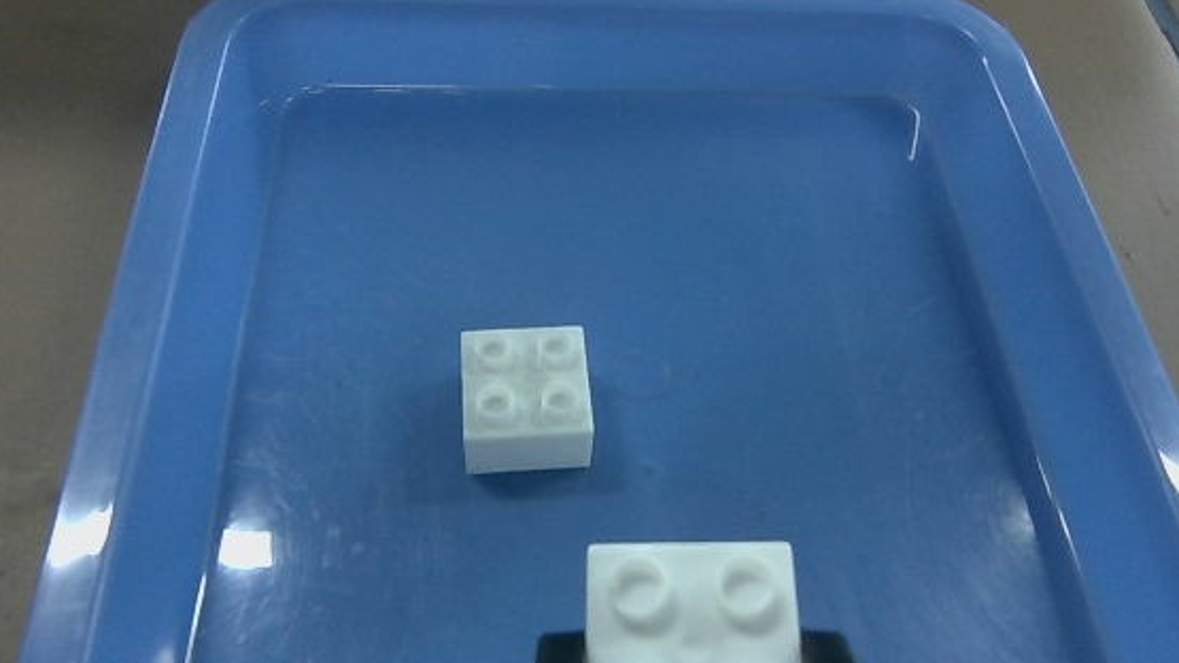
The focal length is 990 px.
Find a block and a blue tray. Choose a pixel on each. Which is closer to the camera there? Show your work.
Block: at (691, 623), depth ≈ 14.7 cm
Blue tray: at (806, 211), depth ≈ 31.7 cm
Depths: 14.7 < 31.7
Closer: block
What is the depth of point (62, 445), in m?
0.253
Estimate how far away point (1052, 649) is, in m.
0.241
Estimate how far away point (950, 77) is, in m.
0.334
